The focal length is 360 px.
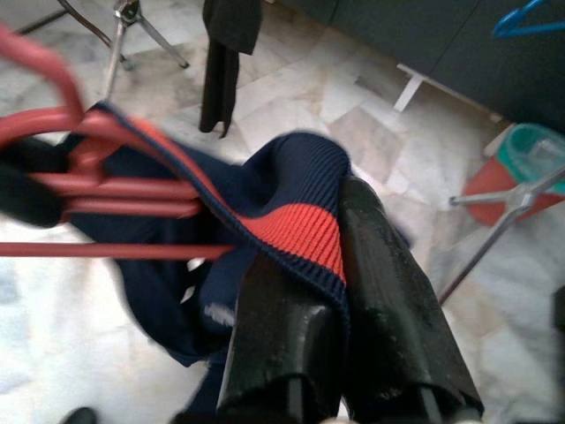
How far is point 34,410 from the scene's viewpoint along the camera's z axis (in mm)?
724

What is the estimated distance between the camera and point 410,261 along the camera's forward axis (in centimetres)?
6.2

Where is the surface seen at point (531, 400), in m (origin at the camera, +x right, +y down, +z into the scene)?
(0.644, 0.505, 0.927)

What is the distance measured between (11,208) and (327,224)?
15.0 centimetres

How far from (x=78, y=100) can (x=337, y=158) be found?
0.101m

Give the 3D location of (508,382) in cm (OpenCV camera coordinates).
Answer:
(59.1, 46.4, 93.8)

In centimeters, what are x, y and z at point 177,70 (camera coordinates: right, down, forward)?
(-37.6, -48.1, 125.7)

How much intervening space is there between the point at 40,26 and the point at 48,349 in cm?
91.3

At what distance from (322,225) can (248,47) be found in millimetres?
745

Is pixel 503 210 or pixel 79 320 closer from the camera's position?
pixel 79 320

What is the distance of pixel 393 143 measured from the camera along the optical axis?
1.312 meters

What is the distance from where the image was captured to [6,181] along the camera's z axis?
0.143 metres

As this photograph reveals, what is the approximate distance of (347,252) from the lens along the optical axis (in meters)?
0.060

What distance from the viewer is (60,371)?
0.764m

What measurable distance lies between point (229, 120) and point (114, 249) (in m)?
0.854

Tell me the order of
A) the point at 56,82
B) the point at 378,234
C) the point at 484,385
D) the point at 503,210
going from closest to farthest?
the point at 378,234
the point at 56,82
the point at 484,385
the point at 503,210

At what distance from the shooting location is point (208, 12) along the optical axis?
0.699m

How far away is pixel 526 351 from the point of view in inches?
39.17

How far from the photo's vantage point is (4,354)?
0.759 metres

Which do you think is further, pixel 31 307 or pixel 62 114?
pixel 31 307

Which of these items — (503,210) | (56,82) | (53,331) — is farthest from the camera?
(503,210)

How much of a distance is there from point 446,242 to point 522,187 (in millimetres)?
318

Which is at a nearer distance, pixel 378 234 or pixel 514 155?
pixel 378 234
